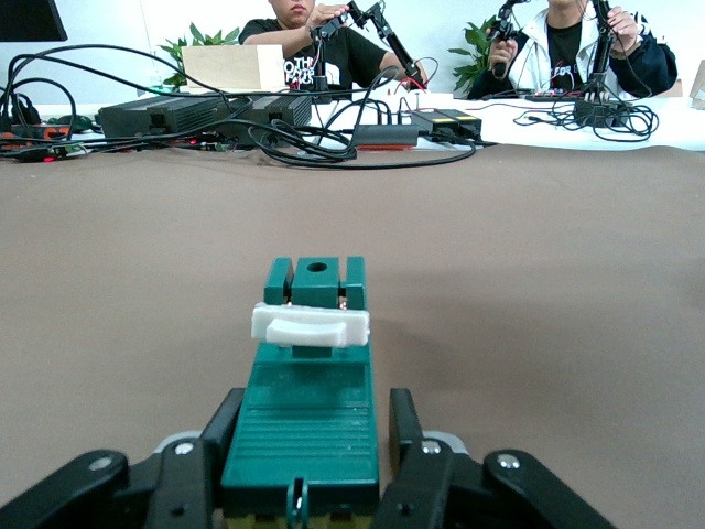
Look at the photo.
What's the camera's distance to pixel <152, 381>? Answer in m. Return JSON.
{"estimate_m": 0.193}

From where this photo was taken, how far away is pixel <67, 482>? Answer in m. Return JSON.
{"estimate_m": 0.099}

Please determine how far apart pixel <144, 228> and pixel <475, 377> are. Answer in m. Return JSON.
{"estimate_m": 0.293}

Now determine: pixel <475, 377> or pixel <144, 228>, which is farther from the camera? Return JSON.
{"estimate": "pixel <144, 228>"}

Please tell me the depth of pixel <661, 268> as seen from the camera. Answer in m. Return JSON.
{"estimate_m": 0.279}

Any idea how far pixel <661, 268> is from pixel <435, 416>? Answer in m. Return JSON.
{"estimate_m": 0.208}

